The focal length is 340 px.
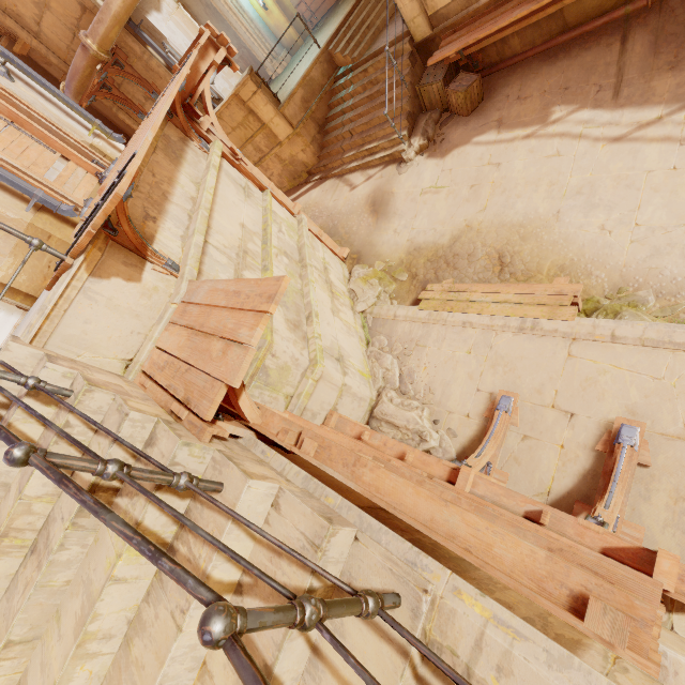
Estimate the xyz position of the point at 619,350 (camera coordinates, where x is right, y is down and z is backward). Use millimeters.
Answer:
(3645, 106, -4512)

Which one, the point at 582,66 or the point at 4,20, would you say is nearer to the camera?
the point at 582,66

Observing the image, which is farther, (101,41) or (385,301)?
(101,41)

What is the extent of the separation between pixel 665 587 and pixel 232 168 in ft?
26.3

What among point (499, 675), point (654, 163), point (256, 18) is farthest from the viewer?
point (256, 18)

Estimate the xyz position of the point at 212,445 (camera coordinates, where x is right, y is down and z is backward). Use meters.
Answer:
(-0.88, 0.70, -2.31)

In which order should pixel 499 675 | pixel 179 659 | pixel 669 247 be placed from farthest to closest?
pixel 669 247 → pixel 179 659 → pixel 499 675

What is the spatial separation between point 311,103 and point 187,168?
7.08 metres

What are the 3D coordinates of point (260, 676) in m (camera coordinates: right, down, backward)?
(-0.20, 0.81, -0.83)

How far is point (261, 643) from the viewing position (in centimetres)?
168

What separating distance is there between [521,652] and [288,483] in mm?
1390

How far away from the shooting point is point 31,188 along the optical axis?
16.1 ft

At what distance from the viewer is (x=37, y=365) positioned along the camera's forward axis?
2922 millimetres

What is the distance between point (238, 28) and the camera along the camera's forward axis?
11.3 meters

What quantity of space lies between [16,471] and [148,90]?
12014 mm

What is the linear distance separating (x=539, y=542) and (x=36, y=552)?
3.26 meters

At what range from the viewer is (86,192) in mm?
6305

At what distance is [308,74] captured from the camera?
33.3 feet

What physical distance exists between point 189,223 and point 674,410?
6.46 meters

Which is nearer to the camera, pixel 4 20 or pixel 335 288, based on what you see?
pixel 335 288

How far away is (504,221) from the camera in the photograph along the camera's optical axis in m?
6.96

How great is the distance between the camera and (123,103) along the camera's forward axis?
10.8 metres

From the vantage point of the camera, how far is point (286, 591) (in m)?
1.24
